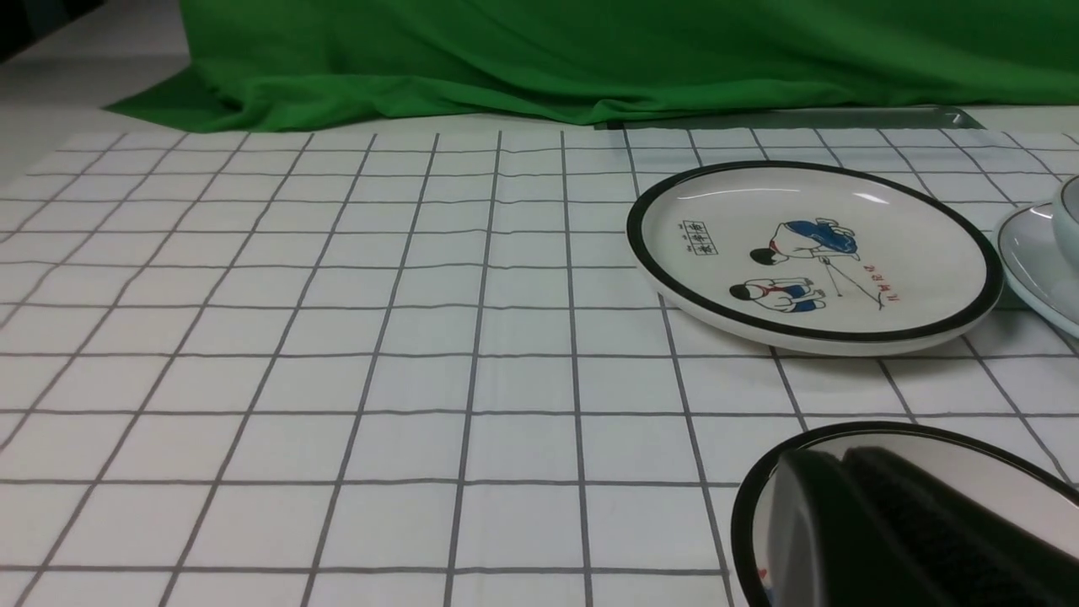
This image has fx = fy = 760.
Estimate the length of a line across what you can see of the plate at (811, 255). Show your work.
Actual size ≈ 18.3 cm
Opposite edges: (627, 232), (1002, 285)
Size in the image = √((1002 − 627)² + (285 − 232)²) = 379 px
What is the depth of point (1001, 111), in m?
0.616
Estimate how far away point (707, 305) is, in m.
0.354
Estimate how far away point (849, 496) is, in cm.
10.0
